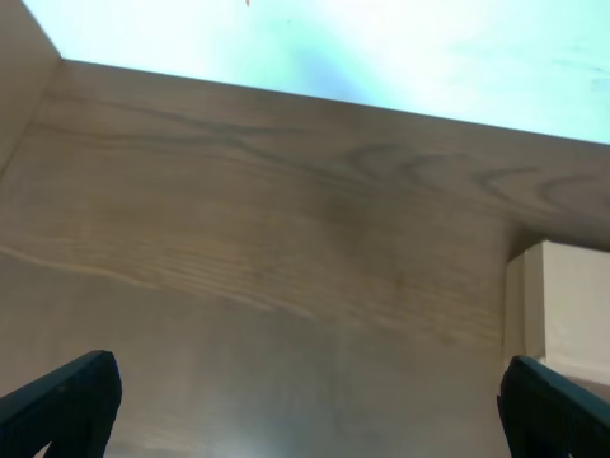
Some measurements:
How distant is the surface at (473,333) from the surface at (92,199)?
Approx. 58.2 centimetres.

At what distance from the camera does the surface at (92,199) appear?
Approx. 62.5 centimetres.

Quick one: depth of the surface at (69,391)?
Approx. 7.8 centimetres.

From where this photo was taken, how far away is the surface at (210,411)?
Approx. 51.2 centimetres.

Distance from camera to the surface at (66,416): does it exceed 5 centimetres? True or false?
True.

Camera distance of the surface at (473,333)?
Approx. 54.3 centimetres.

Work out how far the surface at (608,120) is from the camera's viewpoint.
Approx. 60.3 centimetres.

